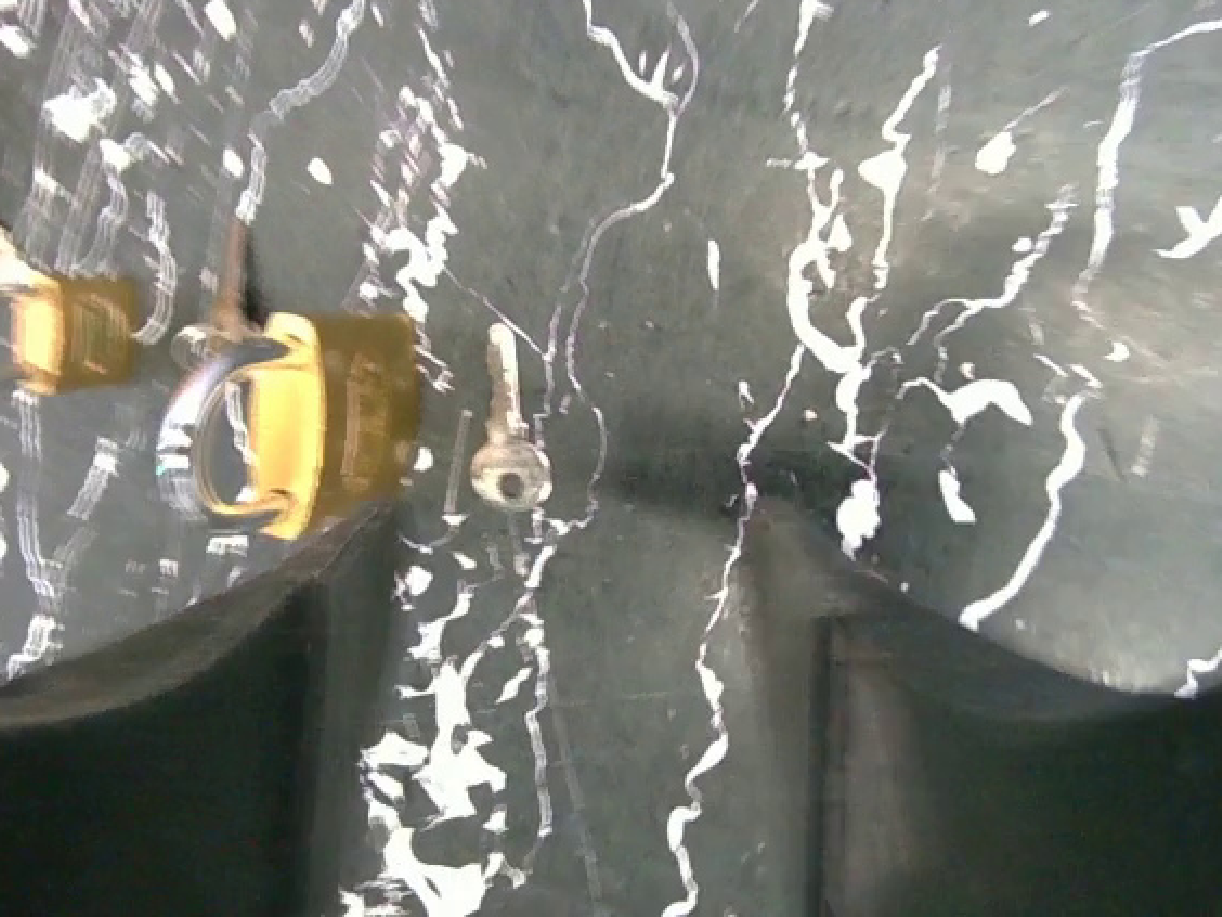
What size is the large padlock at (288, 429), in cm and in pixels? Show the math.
True span ≈ 4.7 cm
Edge pixels: (285, 538), (293, 315)
Span in the image = √((293 − 285)² + (538 − 315)²) = 223 px
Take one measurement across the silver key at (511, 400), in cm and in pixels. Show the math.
True span ≈ 4.2 cm
Edge pixels: (511, 332), (511, 510)
Span in the image = 510 − 332 = 178 px
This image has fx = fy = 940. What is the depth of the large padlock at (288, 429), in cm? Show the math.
Distance from the camera = focal length × true span ÷ span in the image = 940 × 4.7 ÷ 223 = 19.8 cm
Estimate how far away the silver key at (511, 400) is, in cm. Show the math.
Distance from the camera = focal length × true span ÷ span in the image = 940 × 4.2 ÷ 178 = 22.2 cm
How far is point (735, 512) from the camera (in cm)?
20.6
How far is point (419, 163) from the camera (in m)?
0.222
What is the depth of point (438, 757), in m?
0.238
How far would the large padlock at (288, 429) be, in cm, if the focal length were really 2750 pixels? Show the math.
Distance from the camera = focal length × true span ÷ span in the image = 2750 × 4.7 ÷ 223 = 58.0 cm
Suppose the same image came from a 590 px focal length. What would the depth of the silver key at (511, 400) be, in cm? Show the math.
Distance from the camera = focal length × true span ÷ span in the image = 590 × 4.2 ÷ 178 = 13.9 cm
